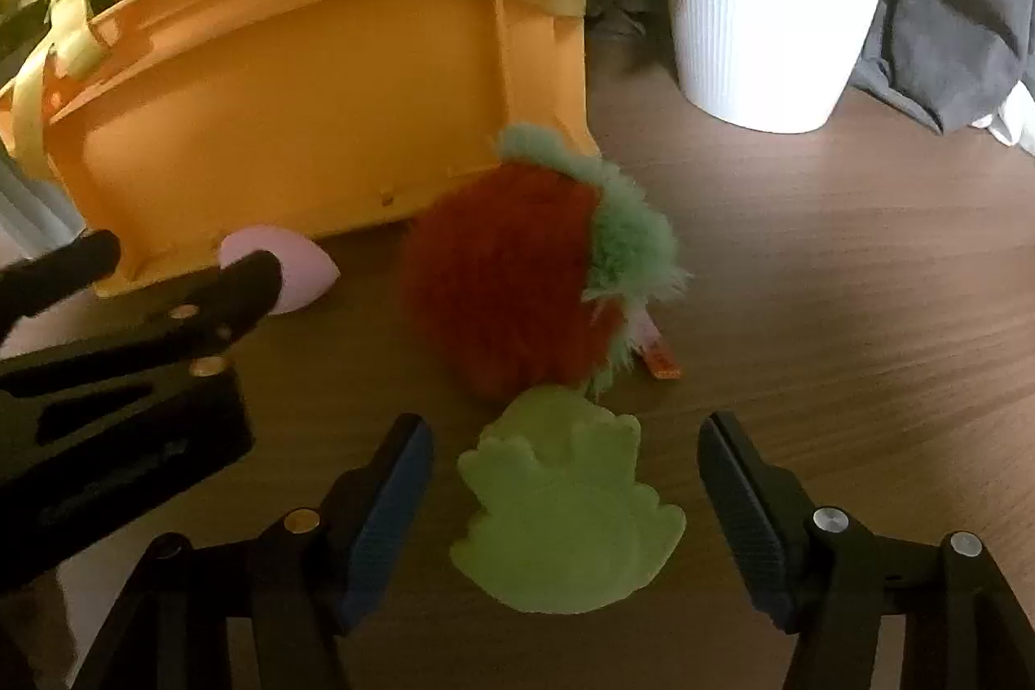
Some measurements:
distance from the pink sponge at (309, 271) to the flat green sponge at (570, 525) (millimeters)	144
width across the red furry strawberry plush at (508, 280) (millimeters)	77
distance from camera to the red furry strawberry plush at (508, 280) (millimeters)	132
sensor-to-pink sponge at (309, 271) distance (millimeters)	183
